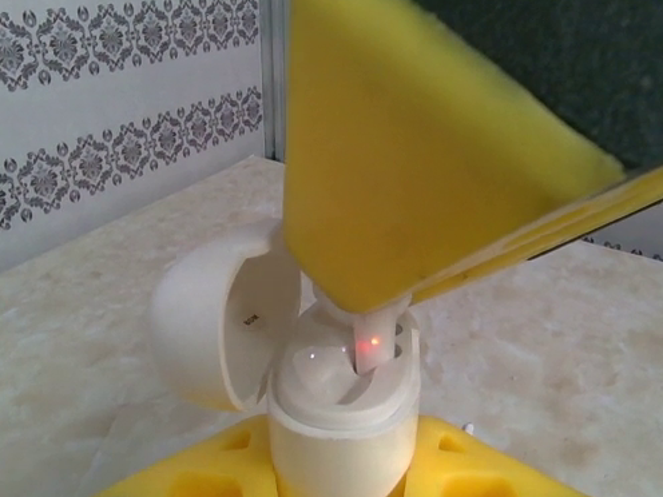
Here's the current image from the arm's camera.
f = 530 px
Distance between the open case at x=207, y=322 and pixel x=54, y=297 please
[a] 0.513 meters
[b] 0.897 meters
a
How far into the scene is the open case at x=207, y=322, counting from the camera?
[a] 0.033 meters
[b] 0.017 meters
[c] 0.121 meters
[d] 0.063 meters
d
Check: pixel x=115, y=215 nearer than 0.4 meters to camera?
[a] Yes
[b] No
b
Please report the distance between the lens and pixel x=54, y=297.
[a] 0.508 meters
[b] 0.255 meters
a
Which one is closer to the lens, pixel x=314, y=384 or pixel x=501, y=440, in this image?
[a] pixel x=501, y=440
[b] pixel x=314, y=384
b
